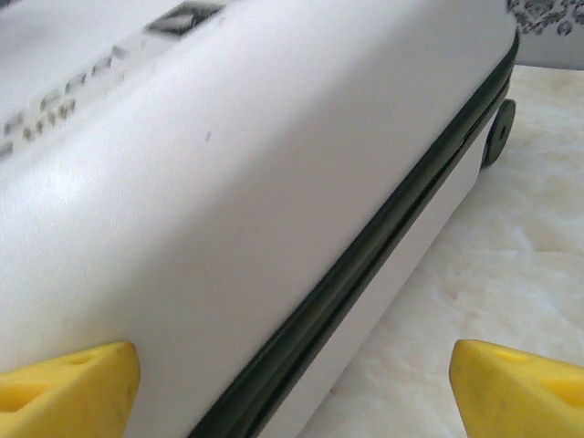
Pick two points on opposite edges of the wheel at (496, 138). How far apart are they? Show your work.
Actual size ≈ 5.9 cm
Edge pixels: (485, 167), (512, 100)
Apparent size = √((512 − 485)² + (167 − 100)²) = 72 px
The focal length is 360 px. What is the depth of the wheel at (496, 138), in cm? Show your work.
Depth = focal length × actual size / apparent size = 360 × 5.9 / 72 = 29.5 cm
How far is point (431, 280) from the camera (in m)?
0.277
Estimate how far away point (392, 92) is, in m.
0.134
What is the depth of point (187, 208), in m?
0.093
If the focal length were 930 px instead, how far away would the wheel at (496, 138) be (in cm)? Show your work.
Depth = focal length × actual size / apparent size = 930 × 5.9 / 72 = 76.2 cm
